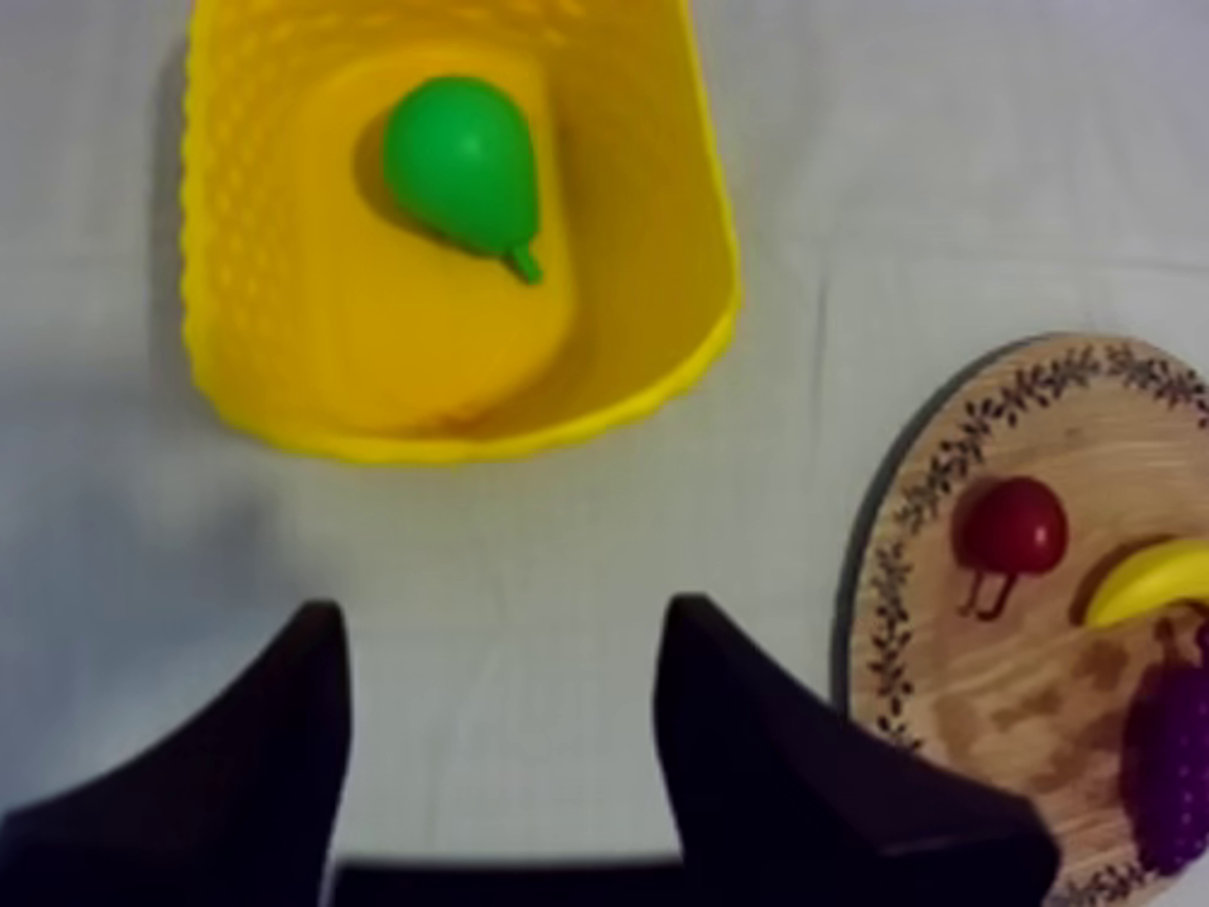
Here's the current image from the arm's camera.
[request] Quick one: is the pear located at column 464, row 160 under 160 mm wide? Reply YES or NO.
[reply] YES
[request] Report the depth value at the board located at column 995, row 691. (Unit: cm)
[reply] 41.2 cm, roughly.
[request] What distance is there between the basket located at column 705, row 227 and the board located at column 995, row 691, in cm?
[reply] approx 28.1 cm
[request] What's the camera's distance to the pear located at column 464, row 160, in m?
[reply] 0.368 m, roughly.
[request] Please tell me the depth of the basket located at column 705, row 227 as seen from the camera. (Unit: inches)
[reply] The camera is 12.9 in from the basket located at column 705, row 227.
